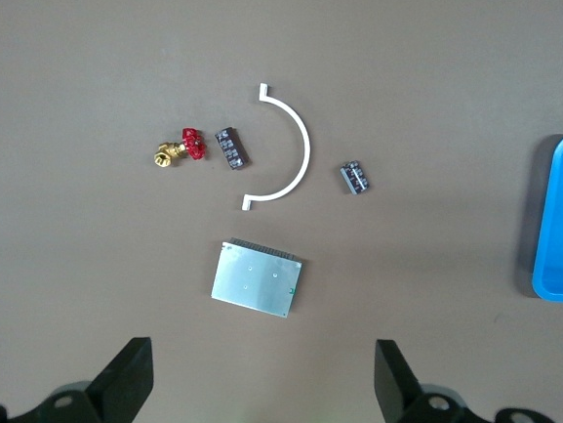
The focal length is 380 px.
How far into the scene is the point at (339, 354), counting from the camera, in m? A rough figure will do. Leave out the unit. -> 0.66
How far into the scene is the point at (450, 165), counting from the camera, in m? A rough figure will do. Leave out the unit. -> 0.59
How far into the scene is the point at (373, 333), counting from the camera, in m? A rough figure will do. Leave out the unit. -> 0.65
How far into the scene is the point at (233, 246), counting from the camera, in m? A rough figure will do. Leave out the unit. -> 0.61
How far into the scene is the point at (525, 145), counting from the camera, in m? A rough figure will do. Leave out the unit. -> 0.58
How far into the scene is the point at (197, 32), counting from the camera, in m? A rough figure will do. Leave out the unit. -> 0.59
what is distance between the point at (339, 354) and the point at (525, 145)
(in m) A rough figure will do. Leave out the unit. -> 0.46
